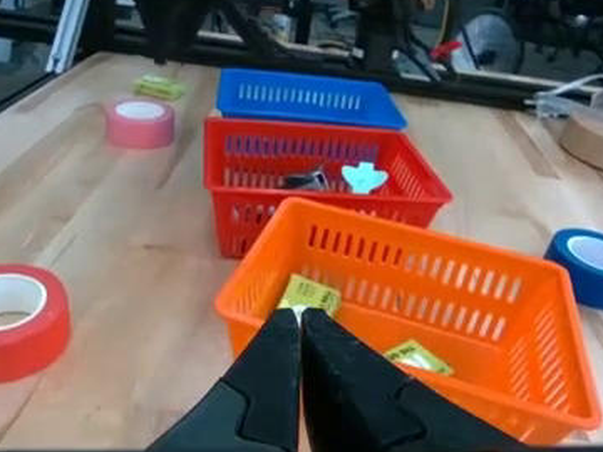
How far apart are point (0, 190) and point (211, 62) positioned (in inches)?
15.62

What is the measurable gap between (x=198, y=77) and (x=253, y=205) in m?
0.391

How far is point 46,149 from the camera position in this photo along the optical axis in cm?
44.6

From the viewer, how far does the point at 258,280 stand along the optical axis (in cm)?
26.3

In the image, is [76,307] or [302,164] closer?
[76,307]

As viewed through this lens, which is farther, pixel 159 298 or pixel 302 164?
pixel 302 164

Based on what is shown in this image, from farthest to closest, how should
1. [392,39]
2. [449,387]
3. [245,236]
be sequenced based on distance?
[392,39], [245,236], [449,387]

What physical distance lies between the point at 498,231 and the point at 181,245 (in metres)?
0.246

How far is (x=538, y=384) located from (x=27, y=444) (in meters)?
0.228

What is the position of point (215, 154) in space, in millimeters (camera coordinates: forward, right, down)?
(390, -62, -51)

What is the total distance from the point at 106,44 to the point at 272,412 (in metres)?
0.741

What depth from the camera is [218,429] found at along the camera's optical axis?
0.061 m

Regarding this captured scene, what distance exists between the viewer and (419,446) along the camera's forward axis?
5.7 cm

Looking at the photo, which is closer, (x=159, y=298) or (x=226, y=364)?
(x=226, y=364)

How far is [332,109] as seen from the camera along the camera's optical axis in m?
0.536

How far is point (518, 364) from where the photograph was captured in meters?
0.286

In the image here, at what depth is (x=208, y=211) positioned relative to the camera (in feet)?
1.308

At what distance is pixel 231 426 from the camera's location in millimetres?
61

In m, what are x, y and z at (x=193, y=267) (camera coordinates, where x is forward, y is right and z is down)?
(0.340, -0.068, 0.026)

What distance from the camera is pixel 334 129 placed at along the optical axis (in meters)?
0.419

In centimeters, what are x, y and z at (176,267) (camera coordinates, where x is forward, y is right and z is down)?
(33.7, -7.8, 2.6)

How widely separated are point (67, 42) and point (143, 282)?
1.449 feet

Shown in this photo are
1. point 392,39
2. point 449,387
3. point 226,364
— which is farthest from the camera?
point 392,39
